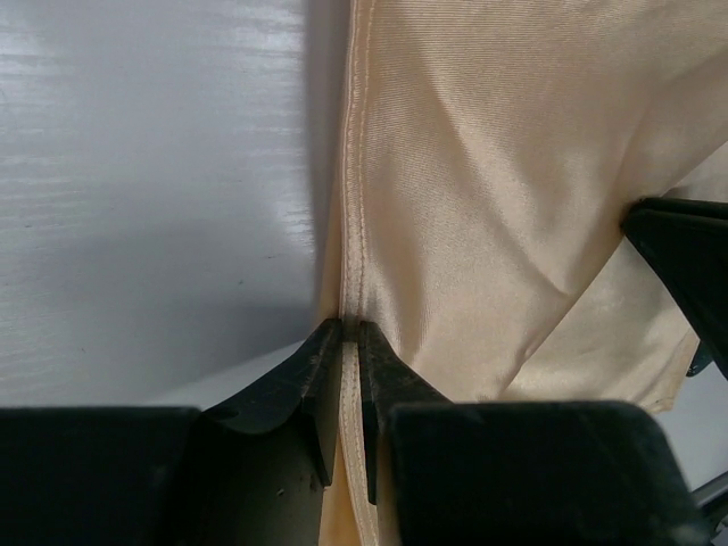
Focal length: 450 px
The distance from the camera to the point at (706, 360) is 291 mm.
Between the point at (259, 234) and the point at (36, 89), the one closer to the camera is the point at (36, 89).
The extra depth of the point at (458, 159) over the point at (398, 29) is 25 mm.
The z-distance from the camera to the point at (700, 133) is 189 mm.
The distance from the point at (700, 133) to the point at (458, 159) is 124 mm.
